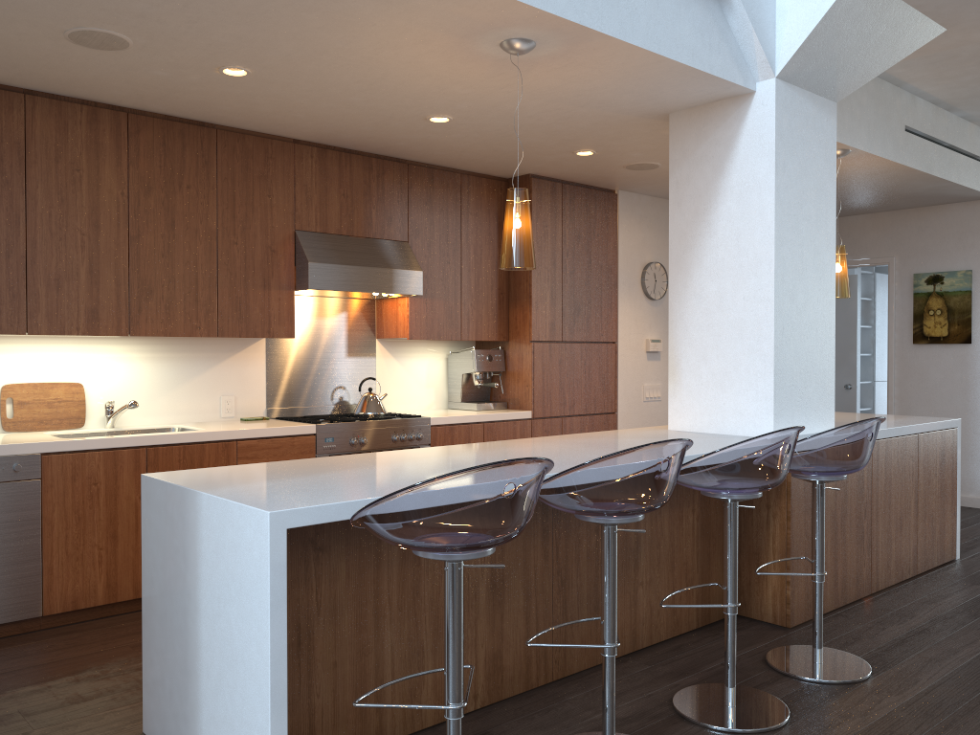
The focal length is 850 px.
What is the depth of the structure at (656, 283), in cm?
672.2
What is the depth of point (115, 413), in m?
4.437
